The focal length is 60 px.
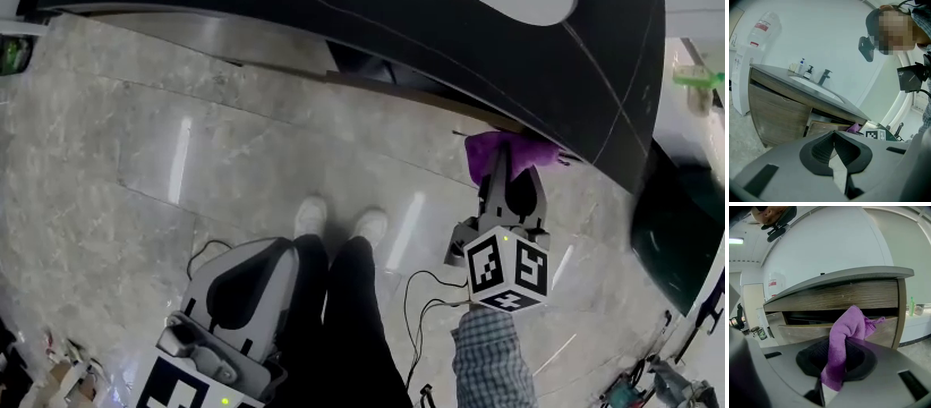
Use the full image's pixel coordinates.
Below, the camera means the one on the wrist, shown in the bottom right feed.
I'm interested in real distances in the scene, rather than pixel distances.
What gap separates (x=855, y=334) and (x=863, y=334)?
0.65 inches

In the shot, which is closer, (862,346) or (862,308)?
(862,346)

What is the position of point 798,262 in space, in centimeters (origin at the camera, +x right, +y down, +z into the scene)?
(-47.9, -65.7, 72.3)

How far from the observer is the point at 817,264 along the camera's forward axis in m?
0.612

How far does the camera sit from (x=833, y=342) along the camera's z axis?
0.082 metres

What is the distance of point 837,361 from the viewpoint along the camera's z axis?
2.92 inches

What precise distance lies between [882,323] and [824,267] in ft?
2.319

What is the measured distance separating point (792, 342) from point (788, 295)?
0.521ft

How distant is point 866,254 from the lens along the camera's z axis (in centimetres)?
39.7

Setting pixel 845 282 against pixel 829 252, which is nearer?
pixel 845 282

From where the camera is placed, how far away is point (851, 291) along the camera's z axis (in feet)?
0.336

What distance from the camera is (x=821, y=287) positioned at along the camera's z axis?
0.395 feet

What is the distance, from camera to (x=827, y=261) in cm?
56.4

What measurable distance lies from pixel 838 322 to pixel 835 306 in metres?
0.035

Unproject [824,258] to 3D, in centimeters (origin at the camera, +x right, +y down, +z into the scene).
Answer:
(-6.7, -53.9, 56.4)

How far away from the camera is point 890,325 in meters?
0.082

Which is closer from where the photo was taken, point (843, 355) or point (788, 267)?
point (843, 355)

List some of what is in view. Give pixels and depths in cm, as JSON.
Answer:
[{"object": "purple cloth", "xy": [846, 334], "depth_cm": 8.7}, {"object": "sink cabinet", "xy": [840, 298], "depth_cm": 11.3}]
